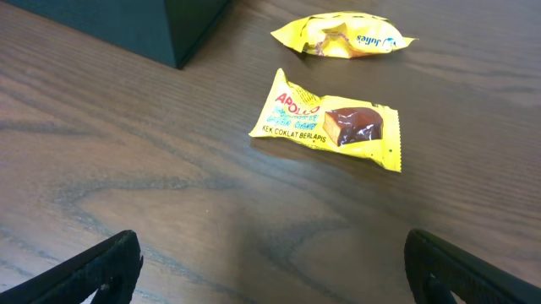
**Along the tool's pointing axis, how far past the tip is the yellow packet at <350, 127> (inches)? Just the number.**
4.5

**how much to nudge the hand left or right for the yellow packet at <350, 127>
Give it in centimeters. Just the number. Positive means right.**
5.8

